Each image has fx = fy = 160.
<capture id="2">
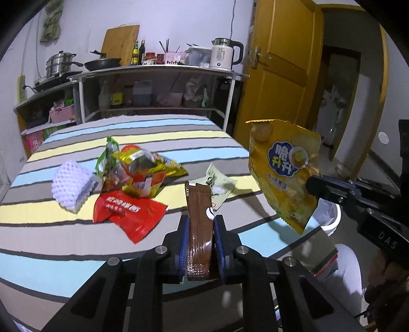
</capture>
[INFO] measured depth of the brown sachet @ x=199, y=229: 11.3 centimeters
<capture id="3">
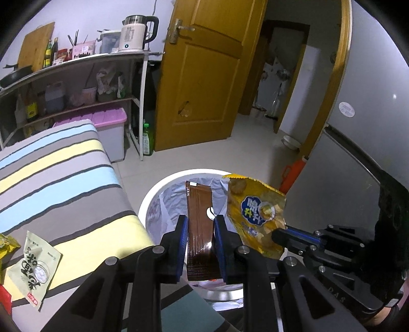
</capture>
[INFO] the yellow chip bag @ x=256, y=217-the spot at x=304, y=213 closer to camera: the yellow chip bag @ x=256, y=217
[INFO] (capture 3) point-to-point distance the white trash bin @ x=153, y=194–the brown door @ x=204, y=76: 106.0 centimeters
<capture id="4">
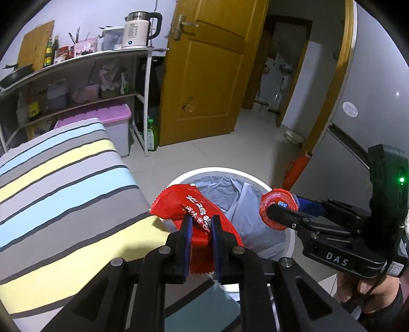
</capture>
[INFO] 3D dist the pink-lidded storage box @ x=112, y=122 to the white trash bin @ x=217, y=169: 77.1 centimeters
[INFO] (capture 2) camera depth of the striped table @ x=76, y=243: 12.6 centimeters
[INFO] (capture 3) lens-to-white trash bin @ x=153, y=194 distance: 24.4 centimeters
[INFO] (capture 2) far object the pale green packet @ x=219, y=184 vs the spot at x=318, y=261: the pale green packet @ x=219, y=184
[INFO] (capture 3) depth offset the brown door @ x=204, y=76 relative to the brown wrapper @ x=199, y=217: 84.7 centimeters
